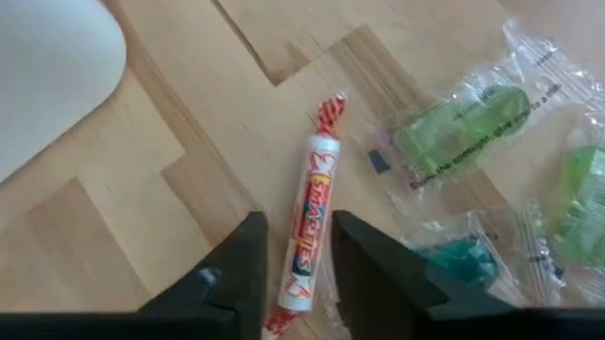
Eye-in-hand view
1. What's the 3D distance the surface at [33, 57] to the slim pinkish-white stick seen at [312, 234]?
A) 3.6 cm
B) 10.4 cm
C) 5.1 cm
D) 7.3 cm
B
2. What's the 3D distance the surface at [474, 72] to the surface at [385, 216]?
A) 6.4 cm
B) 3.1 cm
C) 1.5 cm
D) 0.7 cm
A
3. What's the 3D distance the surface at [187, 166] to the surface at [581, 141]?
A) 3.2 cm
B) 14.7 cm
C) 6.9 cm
B
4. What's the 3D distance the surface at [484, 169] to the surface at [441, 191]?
1.7 cm
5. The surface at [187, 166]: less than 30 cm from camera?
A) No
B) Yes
B
